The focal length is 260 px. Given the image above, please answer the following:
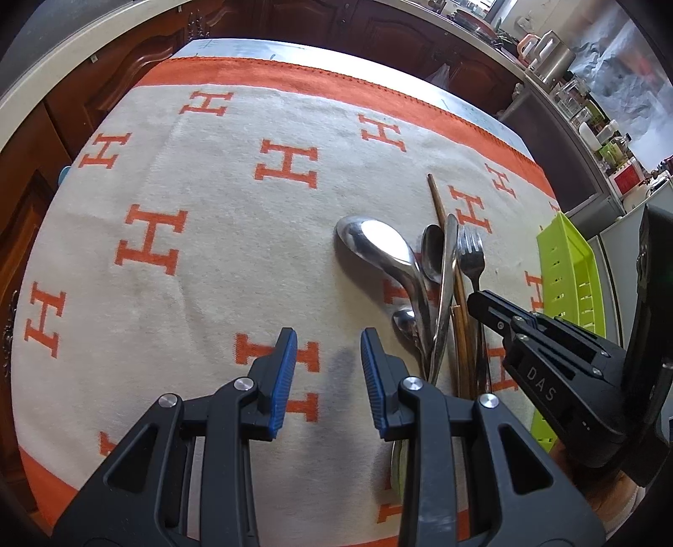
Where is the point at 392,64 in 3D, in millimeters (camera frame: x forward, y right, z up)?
(733, 233, 744)

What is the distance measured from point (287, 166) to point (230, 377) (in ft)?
0.483

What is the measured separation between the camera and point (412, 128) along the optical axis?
0.250m

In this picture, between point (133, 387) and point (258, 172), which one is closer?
point (133, 387)

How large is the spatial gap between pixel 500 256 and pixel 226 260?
23.5 cm

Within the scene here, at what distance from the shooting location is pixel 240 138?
182 mm

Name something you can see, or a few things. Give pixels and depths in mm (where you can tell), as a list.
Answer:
- kettle [555,55]
- ladle [374,244]: 151 mm
- green basket [564,261]

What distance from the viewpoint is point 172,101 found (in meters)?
0.183

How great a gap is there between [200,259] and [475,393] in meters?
0.202

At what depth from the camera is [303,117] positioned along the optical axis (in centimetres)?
21.0

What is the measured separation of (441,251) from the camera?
17.5 cm

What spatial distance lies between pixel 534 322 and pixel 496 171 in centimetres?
23.8

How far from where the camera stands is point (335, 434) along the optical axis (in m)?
0.121

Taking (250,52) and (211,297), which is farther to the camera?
(250,52)

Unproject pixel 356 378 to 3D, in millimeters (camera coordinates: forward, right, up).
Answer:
(137, 15, -65)

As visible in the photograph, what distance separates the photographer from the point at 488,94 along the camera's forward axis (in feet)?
2.486

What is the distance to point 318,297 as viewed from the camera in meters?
0.150

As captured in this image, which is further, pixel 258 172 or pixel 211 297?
pixel 258 172
